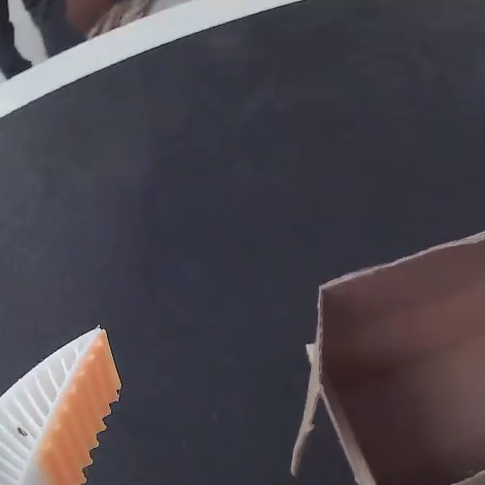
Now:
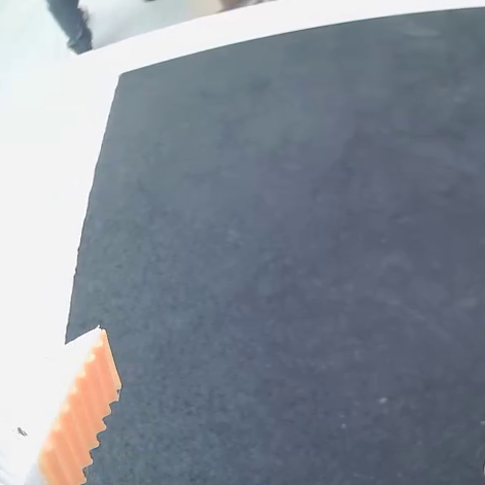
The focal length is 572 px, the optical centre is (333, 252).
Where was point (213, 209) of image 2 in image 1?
[48, 259]
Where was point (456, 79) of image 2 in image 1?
[261, 85]
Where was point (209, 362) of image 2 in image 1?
hidden
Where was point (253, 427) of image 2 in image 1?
[108, 458]
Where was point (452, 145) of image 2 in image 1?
[257, 154]
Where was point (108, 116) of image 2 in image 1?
out of view
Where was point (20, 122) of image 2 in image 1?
out of view
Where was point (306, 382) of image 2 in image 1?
[144, 409]
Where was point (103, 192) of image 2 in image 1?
out of view
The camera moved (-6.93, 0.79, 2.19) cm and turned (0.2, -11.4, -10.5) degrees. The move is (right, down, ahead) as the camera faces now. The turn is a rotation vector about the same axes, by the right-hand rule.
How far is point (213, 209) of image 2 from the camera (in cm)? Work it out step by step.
Same point in image 1: (48, 259)
Lens distortion: too large to triangulate
Depth ≈ 57.9 cm
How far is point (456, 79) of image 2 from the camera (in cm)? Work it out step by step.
Same point in image 1: (261, 85)
Lens distortion: too large to triangulate
Depth ≈ 68.6 cm
